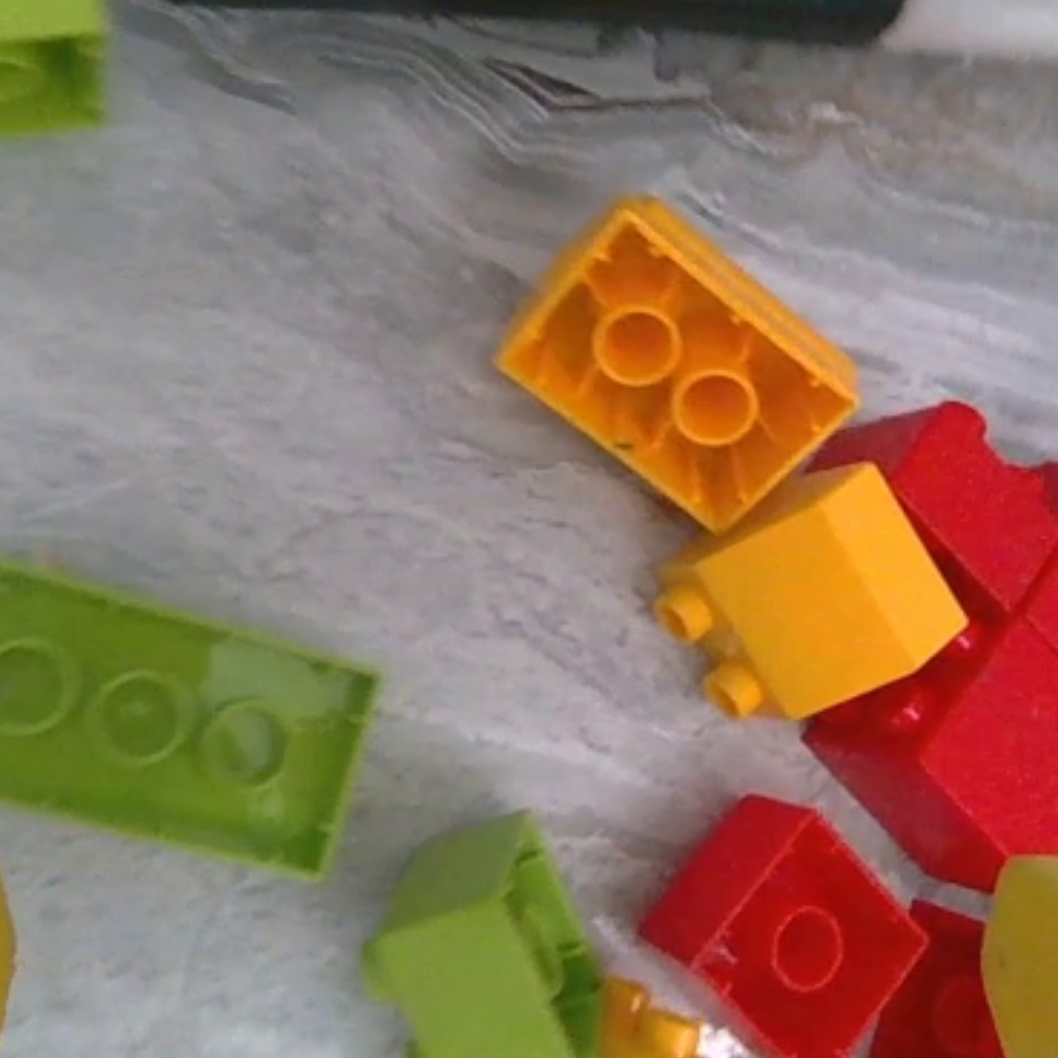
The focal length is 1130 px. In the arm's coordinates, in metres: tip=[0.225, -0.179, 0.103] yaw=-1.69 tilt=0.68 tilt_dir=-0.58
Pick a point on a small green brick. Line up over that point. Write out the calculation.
Small green brick: at (483, 956)
Where the gripper would land: (320, 813)
Offset right in the image ≈ 0.017 m
Offset up in the image ≈ -0.017 m
Image right, in the arm's axes = (cos(yaw), sin(yaw)) = (cos(-1.69), sin(-1.69)) = (-0.119, -0.993)
Image up, in the arm's axes = (-sin(yaw), cos(yaw)) = (0.993, -0.119)
Move = offset right · image right + offset up · image up = 0.017 · (-0.119, -0.993) + (-0.017) · (0.993, -0.119) = (-0.019, -0.015) m
Goal = tip + move = (0.225, -0.179) + (-0.019, -0.015) = (0.206, -0.194) m
Distance to move = √((-0.019)² + (-0.015)²) = 0.024 m
Lined up before the move (within 0.02 m)? 0.024 ≥ 0.02, so no
